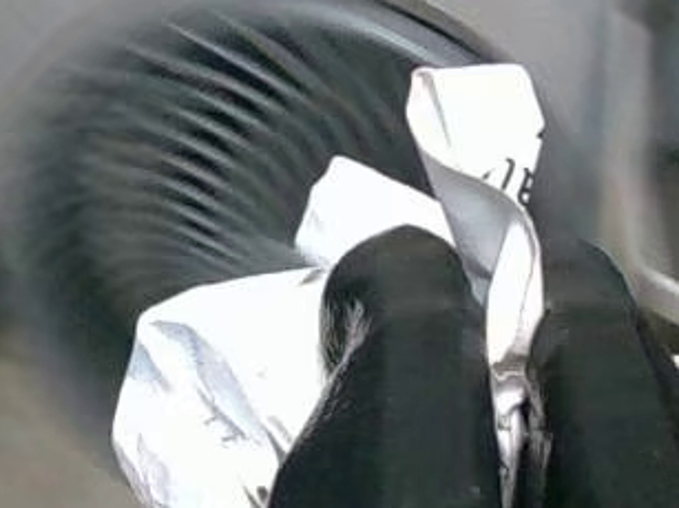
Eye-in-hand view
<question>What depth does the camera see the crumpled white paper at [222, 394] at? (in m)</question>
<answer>about 0.103 m</answer>
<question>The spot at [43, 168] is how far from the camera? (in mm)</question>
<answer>about 379 mm</answer>
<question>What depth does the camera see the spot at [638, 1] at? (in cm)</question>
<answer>about 97.3 cm</answer>
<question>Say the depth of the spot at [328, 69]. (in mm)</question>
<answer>about 351 mm</answer>
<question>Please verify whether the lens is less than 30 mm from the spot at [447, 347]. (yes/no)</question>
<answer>no</answer>
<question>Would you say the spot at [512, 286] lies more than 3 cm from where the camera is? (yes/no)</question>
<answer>yes</answer>
